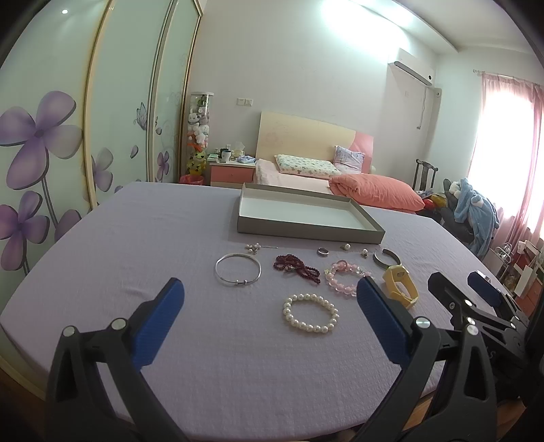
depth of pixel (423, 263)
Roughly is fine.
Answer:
About 0.39m from the camera.
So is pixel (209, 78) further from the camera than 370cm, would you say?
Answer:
no
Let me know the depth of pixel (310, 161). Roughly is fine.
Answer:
2.21m or so.
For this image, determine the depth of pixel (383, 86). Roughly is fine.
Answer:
Maybe 2.06m.
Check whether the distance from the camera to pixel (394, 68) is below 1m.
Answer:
no
